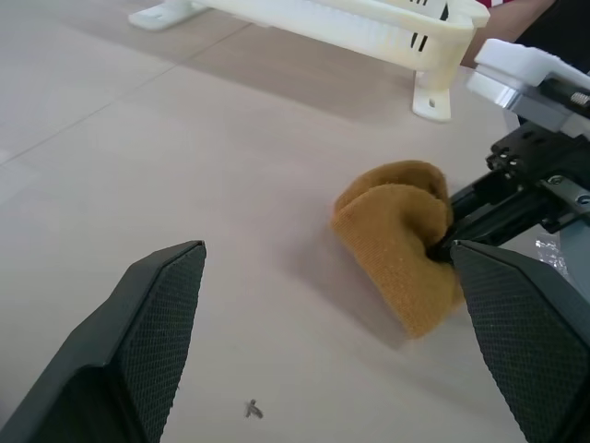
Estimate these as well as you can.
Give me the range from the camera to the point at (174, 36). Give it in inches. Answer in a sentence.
In camera coordinates, the point at (174, 36) has a depth of 17.2 in.
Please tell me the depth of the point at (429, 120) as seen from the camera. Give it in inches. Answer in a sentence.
The distance between the lens and the point at (429, 120) is 15.6 in.
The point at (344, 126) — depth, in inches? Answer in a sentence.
The camera's distance to the point at (344, 126) comes out to 13.8 in.
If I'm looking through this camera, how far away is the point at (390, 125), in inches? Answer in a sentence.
The camera sees the point at (390, 125) at a depth of 14.6 in.
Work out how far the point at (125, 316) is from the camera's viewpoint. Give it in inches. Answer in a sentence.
The camera sees the point at (125, 316) at a depth of 2.5 in.
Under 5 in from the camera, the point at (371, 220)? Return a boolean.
false
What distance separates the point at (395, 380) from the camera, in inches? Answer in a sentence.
The camera sees the point at (395, 380) at a depth of 6.9 in.
